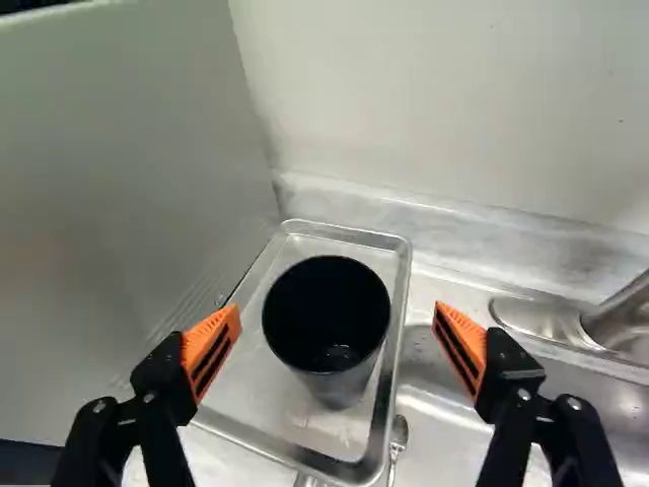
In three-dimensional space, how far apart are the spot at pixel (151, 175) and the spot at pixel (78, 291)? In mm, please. 101
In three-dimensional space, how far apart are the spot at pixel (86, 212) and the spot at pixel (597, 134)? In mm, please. 472
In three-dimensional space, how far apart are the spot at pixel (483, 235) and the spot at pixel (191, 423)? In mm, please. 440
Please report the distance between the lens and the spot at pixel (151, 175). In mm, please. 197
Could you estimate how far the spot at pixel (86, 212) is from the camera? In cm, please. 16
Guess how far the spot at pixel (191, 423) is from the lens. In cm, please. 25
